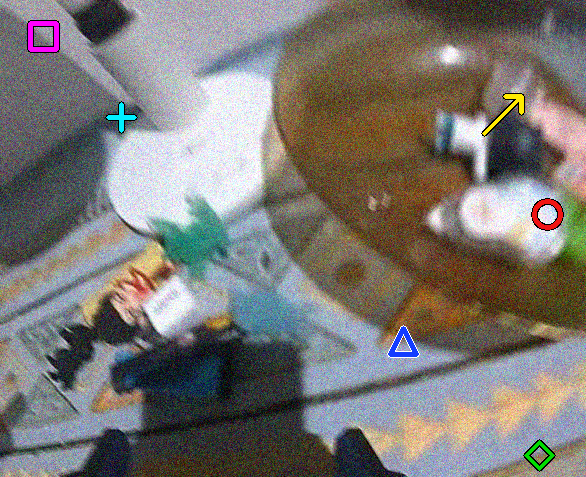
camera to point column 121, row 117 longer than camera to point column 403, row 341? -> yep
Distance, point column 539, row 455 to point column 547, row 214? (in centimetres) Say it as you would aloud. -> twelve centimetres
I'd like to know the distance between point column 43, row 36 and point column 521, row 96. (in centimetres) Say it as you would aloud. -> thirty-six centimetres
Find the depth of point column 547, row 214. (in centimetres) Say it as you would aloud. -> seventeen centimetres
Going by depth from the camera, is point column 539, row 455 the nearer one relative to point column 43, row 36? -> yep
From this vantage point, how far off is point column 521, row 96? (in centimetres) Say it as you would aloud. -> twenty-two centimetres
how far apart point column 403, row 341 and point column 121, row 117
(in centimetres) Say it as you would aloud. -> thirty-three centimetres
